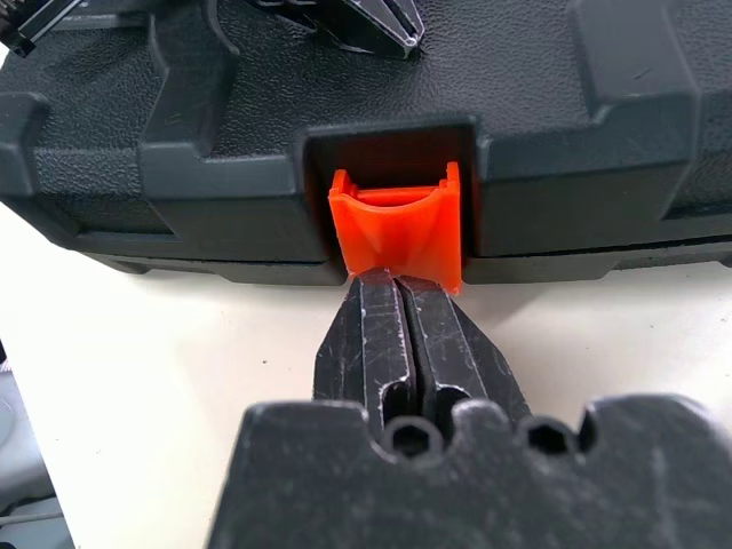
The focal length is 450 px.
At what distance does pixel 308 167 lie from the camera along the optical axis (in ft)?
0.317

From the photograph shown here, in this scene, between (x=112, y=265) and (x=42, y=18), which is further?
(x=112, y=265)

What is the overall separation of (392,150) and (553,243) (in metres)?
0.042

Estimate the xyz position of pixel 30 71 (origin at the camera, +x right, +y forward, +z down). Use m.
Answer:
(-0.092, 0.124, -0.055)

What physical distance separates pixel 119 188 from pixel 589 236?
107mm

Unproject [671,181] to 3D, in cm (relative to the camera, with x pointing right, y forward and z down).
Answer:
(5.8, 8.5, -1.7)

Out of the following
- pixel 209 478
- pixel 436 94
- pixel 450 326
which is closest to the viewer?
pixel 450 326

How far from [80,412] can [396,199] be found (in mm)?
118

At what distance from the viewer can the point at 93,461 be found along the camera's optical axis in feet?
0.427

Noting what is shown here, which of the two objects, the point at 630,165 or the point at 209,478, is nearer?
the point at 630,165

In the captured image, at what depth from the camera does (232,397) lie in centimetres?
13.0

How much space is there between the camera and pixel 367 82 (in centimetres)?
9.9

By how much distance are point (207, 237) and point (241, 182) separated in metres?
0.022

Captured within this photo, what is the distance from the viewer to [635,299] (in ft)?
0.399

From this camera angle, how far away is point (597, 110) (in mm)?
82

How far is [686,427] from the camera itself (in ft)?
0.161

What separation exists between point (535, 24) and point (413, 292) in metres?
0.064

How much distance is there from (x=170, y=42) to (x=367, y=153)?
0.061 metres

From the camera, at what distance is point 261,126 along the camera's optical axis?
0.099m

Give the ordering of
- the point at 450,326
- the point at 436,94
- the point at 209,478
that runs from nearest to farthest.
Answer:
the point at 450,326, the point at 436,94, the point at 209,478

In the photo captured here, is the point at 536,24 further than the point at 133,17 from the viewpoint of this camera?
No

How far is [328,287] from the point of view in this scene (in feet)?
0.449

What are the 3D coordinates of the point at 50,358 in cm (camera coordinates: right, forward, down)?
(-10.3, 14.8, 2.9)
